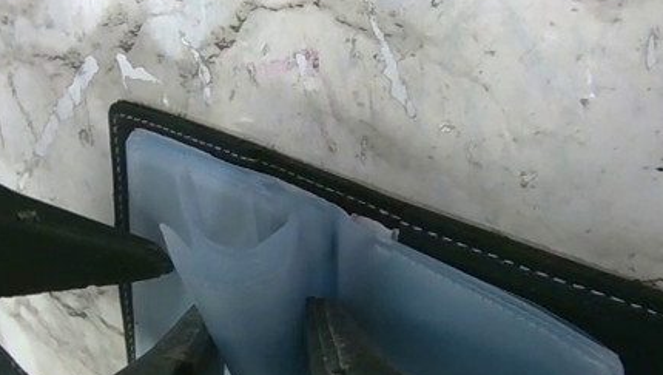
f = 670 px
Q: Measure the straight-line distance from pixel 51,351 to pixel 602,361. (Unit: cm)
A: 24.6 cm
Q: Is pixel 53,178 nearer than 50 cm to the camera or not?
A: yes
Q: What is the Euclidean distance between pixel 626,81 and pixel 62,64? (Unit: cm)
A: 16.9 cm
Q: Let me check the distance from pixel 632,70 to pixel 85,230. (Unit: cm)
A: 12.4 cm
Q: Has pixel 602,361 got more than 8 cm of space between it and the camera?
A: yes
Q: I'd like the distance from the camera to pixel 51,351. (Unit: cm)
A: 28.3 cm
